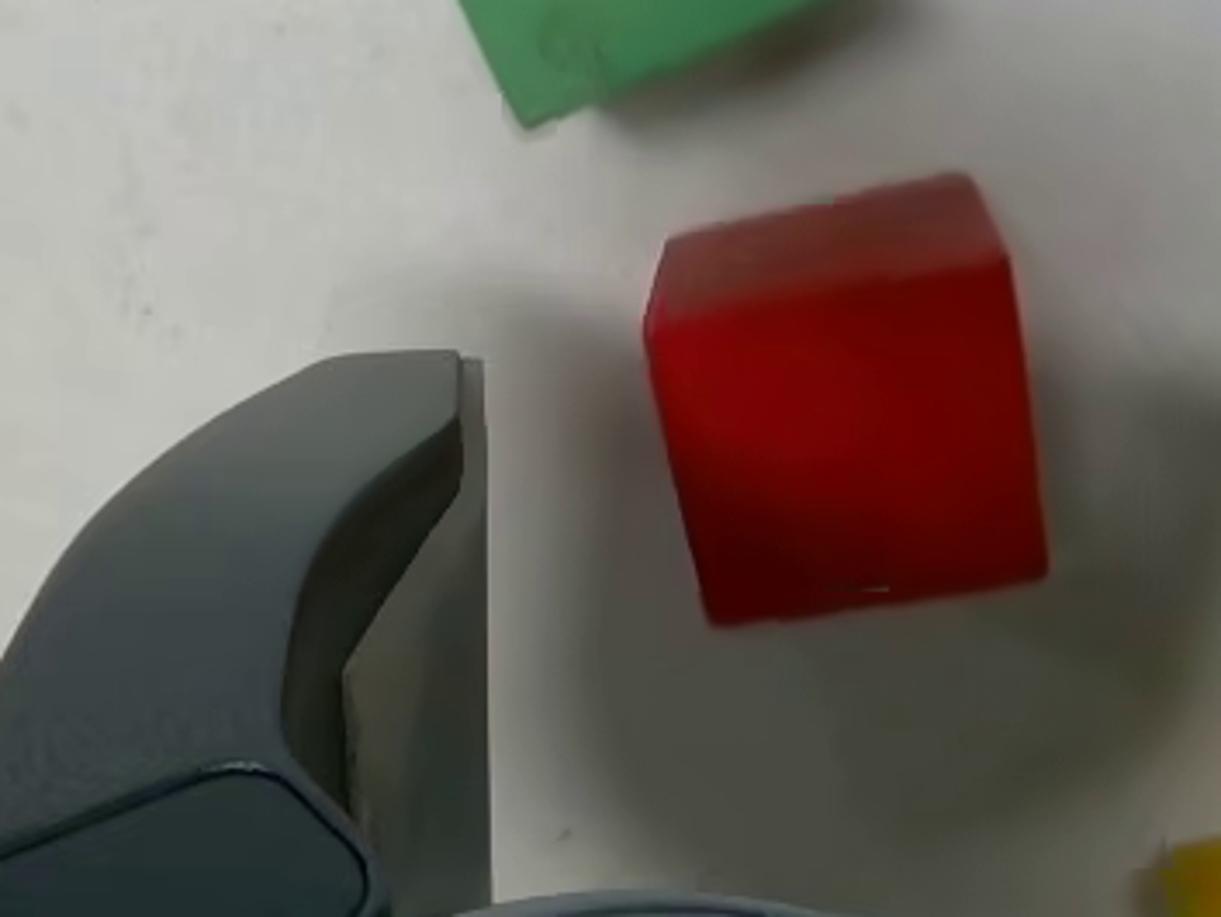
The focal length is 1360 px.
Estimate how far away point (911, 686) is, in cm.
20.7
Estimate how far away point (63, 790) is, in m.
0.076
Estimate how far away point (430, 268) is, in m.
0.192
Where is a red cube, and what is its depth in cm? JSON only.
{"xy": [852, 416], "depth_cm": 14.8}
